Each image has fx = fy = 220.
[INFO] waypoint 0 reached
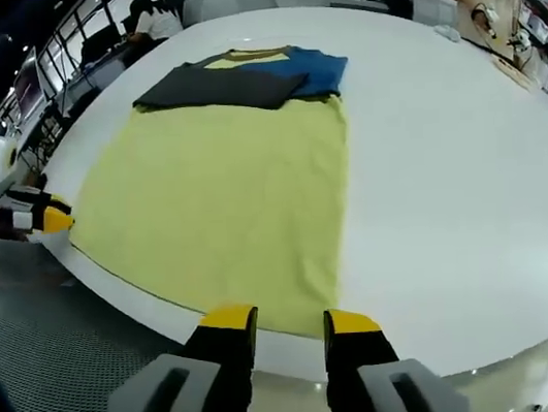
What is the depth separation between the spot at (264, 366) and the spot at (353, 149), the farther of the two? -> About 7.5 cm.
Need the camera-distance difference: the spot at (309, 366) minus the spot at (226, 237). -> About -5.4 cm.
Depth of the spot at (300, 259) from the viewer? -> About 14.5 cm.
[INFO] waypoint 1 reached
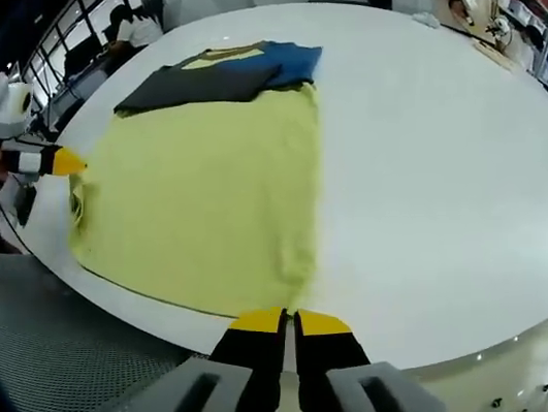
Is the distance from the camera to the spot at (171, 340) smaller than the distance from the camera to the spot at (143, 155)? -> Yes.
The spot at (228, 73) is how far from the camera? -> About 27.2 cm.
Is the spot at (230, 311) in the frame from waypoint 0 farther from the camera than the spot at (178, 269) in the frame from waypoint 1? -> No.
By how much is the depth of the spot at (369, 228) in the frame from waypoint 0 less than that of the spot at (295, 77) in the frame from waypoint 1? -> 7.8 cm.
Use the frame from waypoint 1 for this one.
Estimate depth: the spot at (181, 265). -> About 14.7 cm.
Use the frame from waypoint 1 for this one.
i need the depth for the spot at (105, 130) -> About 28.7 cm.
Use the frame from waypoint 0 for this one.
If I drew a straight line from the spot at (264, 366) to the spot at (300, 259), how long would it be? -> About 7.8 cm.
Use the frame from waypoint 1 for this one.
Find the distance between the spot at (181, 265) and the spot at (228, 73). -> About 26.7 cm.
